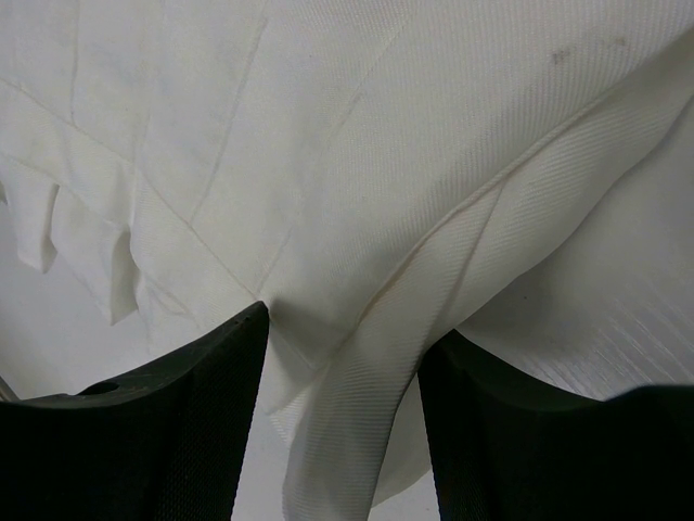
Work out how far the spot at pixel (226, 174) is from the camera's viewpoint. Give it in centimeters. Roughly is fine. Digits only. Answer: 16
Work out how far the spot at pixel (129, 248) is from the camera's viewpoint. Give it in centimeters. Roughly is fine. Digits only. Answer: 20
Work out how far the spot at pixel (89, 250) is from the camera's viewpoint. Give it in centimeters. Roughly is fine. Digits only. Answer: 21
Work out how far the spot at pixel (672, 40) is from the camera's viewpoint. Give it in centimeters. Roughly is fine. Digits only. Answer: 8
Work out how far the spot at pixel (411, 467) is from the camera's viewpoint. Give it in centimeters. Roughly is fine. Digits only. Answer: 16
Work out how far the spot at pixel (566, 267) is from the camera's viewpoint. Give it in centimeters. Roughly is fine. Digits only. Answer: 12
